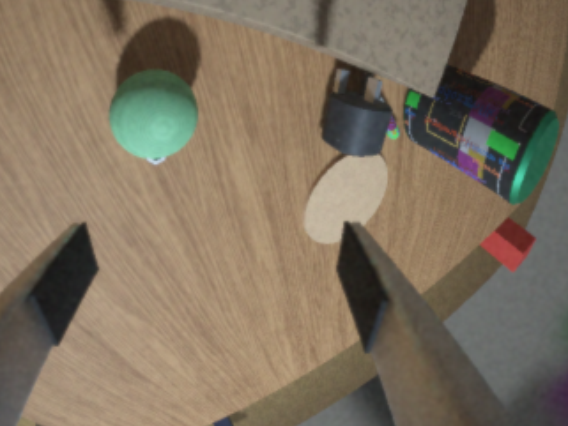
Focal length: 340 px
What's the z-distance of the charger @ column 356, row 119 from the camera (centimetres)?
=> 18.2 cm
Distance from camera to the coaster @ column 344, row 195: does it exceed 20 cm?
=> yes
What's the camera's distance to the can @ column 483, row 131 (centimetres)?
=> 18.9 cm
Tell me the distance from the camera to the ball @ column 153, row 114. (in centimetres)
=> 11.6 cm
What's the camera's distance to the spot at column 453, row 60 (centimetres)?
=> 25.0 cm
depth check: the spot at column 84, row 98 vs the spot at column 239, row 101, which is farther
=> the spot at column 239, row 101
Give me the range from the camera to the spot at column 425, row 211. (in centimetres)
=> 36.3 cm
